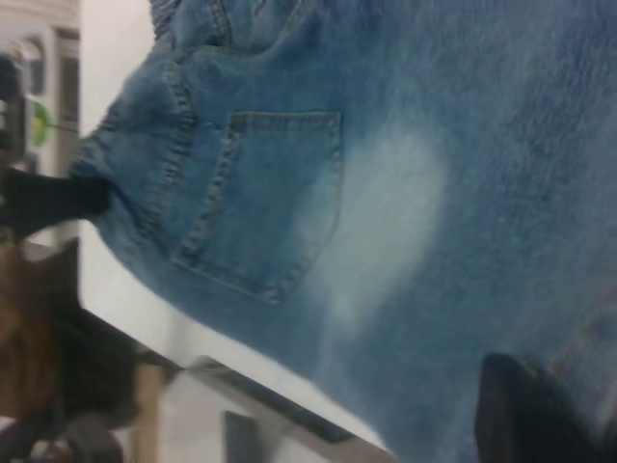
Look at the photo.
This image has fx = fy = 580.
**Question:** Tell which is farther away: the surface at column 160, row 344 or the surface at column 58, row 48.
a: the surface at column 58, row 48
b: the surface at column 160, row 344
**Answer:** a

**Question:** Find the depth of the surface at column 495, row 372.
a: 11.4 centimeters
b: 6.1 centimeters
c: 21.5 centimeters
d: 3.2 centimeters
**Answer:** a

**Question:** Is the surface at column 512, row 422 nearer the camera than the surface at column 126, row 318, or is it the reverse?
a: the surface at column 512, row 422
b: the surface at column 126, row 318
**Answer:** a

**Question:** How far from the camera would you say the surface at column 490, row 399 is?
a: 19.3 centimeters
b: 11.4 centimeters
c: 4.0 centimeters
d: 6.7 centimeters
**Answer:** b

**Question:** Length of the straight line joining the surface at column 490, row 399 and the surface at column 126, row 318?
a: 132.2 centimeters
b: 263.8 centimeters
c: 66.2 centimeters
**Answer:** c

